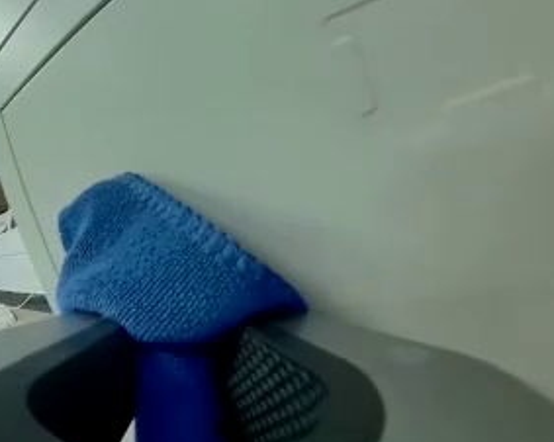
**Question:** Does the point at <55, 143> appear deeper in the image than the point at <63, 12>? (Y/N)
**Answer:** Y

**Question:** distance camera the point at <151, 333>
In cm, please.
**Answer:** 7.5 centimeters

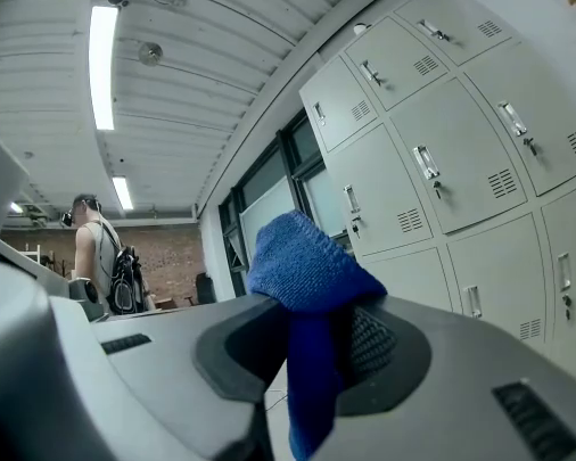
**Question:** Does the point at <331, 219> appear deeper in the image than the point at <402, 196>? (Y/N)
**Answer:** Y

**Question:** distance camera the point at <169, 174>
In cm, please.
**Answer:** 286.7 centimeters

